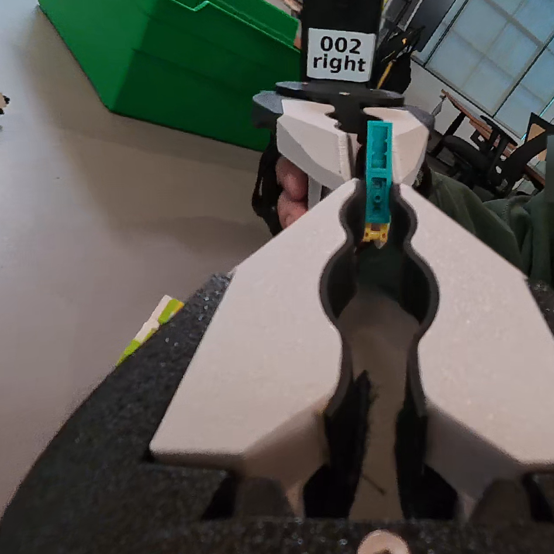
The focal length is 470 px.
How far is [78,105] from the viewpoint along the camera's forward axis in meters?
0.350

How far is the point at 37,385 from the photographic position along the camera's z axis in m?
0.182

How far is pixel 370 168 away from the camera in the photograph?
138 mm

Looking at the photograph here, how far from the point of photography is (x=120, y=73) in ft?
1.131

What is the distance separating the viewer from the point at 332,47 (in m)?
0.264

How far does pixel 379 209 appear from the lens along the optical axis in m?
0.141

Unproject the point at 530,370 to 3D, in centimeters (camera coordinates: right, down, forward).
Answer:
(4.1, 1.5, 7.0)

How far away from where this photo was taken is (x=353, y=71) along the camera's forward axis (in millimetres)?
274

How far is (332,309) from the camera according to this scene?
9.9 cm

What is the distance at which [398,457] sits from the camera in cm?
23.0
